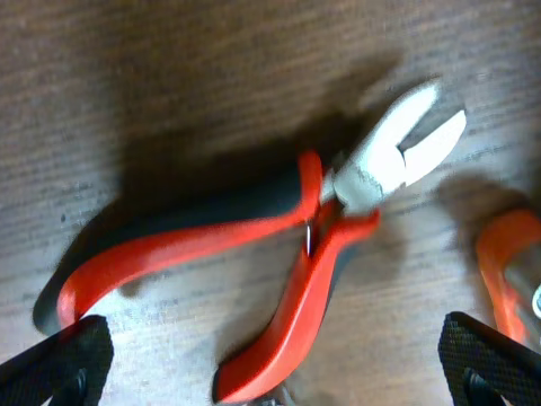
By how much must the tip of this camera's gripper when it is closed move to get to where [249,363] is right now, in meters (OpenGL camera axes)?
(-0.007, -0.016, -0.018)

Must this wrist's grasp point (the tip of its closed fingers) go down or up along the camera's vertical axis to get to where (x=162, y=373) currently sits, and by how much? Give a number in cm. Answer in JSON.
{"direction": "down", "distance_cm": 2.4}

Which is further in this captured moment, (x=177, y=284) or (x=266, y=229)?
(x=177, y=284)

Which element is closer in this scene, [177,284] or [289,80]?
[289,80]

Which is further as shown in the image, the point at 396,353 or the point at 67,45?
the point at 396,353

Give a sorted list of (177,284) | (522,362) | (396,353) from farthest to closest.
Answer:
(396,353)
(177,284)
(522,362)

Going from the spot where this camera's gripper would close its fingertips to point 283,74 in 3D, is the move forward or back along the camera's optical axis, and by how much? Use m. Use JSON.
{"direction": "back", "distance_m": 0.020}

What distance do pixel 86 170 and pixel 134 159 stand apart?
1.2cm

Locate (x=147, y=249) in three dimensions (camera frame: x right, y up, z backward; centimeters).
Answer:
(-2.8, -1.1, -8.4)

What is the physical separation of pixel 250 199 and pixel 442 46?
50mm

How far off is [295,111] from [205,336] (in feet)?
0.250

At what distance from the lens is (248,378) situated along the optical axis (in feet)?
0.365

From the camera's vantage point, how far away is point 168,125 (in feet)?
0.261

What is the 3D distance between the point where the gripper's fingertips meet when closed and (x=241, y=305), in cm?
1.7

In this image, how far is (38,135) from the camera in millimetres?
80

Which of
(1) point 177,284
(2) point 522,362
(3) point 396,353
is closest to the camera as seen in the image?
(2) point 522,362

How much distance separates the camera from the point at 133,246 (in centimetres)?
8.5

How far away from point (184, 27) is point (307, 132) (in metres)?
0.032

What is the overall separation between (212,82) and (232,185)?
24 millimetres

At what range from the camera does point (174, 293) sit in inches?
4.14

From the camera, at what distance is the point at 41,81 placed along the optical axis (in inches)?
2.92

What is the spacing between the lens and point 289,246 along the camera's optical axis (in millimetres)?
98

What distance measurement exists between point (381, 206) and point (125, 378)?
0.103m

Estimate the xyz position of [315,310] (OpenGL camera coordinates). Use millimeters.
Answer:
(12, -28, -94)

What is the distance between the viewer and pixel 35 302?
0.106 m

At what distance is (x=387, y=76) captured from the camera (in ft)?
0.248

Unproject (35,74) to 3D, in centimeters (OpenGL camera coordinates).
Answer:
(-4.7, 2.6, -7.4)
